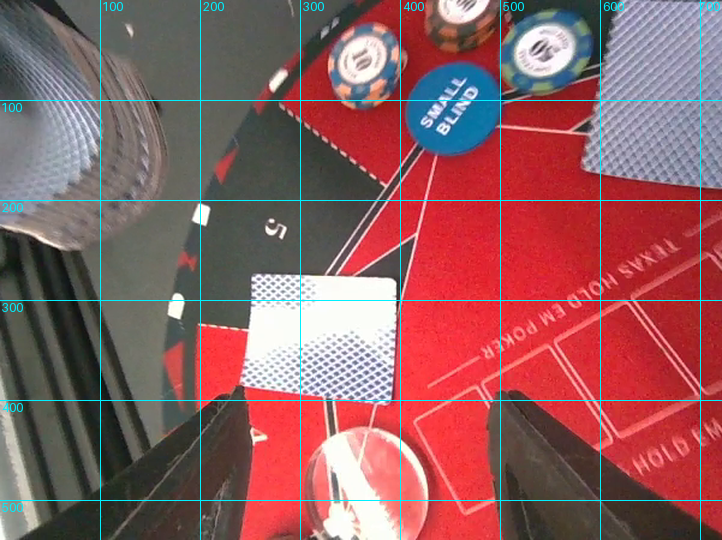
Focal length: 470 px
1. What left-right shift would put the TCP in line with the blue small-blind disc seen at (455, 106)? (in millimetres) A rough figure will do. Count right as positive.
44
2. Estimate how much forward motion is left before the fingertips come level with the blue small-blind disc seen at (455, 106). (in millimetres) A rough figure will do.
175
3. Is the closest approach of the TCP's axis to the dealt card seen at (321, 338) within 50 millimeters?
nope
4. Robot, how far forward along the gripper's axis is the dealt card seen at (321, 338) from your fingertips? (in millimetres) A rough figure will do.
131
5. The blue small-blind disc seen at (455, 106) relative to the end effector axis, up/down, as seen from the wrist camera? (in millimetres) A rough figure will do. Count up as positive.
35
